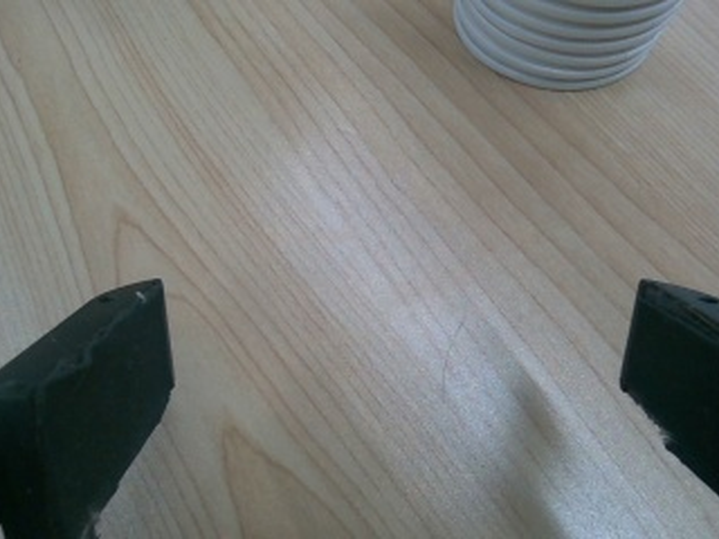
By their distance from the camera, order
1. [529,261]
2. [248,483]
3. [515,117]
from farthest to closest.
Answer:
[515,117], [529,261], [248,483]

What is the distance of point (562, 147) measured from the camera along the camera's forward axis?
156mm

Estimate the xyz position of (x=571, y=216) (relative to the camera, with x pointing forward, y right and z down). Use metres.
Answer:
(0.145, 0.063, -0.016)

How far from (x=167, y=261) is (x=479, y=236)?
0.089 metres

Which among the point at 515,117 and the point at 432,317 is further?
the point at 515,117

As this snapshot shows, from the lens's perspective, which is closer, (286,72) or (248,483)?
(248,483)

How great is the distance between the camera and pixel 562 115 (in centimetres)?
16.2

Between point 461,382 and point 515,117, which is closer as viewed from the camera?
point 461,382

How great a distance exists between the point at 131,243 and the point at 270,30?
96 mm

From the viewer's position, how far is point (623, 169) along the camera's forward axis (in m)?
0.152

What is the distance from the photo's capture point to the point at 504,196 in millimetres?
148

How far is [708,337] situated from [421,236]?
0.263 ft

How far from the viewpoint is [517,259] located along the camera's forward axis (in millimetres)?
138

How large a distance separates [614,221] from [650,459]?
0.066m

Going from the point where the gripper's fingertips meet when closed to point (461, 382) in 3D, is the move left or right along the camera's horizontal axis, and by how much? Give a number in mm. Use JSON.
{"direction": "right", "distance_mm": 19}

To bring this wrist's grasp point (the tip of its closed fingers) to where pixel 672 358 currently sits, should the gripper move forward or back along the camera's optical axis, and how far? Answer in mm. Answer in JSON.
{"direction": "back", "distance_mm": 35}

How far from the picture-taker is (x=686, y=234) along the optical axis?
14.2 cm

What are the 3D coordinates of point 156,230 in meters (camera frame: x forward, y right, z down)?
(0.142, -0.059, -0.011)

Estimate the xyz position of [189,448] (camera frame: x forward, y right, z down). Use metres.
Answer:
(0.116, -0.041, 0.043)

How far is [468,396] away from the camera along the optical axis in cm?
12.2

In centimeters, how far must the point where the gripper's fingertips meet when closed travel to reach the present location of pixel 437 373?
2.6

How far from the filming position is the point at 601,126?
160 mm

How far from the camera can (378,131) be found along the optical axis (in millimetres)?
158

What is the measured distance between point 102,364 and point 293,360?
0.061m

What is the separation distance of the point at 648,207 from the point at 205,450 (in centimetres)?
14.1

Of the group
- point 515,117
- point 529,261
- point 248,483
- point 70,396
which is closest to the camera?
point 70,396

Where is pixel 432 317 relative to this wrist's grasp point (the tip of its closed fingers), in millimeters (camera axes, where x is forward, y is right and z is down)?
(18, 12, 6)
